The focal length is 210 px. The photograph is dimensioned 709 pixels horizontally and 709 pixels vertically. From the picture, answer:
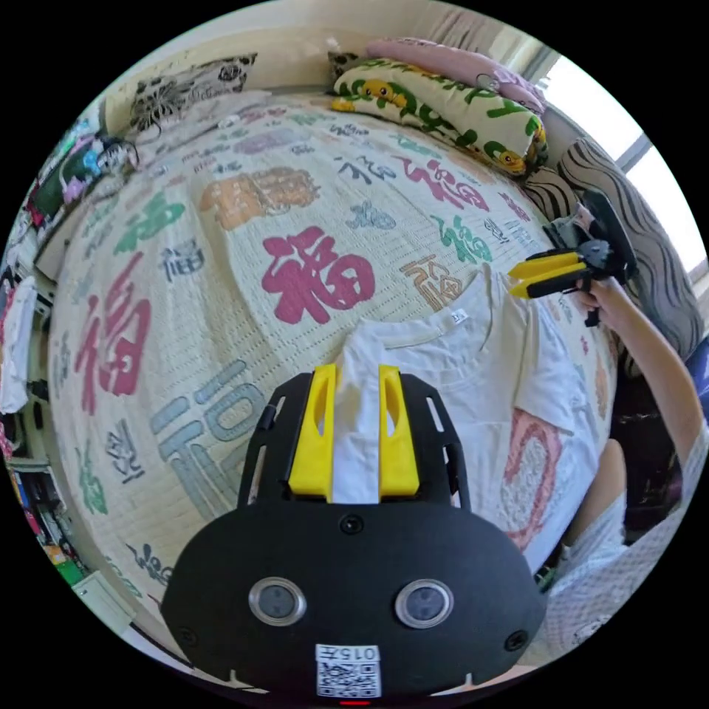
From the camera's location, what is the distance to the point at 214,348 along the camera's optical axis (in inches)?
8.89

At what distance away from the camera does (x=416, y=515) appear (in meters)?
0.05

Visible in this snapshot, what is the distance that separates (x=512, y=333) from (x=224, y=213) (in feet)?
1.88

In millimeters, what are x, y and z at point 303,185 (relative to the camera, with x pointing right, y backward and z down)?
(-112, -322, -357)

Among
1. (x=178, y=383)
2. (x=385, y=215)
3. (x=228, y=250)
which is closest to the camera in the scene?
(x=178, y=383)

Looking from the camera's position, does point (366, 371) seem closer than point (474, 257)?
Yes

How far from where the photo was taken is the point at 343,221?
1.029ft

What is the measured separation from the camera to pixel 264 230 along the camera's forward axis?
272 mm

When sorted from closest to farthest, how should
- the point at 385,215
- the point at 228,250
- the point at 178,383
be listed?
the point at 178,383 < the point at 228,250 < the point at 385,215

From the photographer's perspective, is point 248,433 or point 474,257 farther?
point 474,257

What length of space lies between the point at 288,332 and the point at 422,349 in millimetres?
182

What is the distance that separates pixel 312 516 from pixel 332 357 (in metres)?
0.21

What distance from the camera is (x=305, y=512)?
0.05 metres

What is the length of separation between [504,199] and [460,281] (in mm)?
652

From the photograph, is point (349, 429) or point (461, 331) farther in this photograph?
point (461, 331)

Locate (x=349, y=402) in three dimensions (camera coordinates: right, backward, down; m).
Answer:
(-0.010, -0.246, 0.049)

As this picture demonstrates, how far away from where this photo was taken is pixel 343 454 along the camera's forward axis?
0.23 metres

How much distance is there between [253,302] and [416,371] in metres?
0.23

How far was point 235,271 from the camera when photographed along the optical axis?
245 mm

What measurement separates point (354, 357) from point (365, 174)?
1.444 ft

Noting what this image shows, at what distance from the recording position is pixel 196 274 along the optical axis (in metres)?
0.24

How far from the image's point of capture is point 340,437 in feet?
0.77

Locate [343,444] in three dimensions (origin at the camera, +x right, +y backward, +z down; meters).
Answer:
(-0.018, -0.232, 0.098)
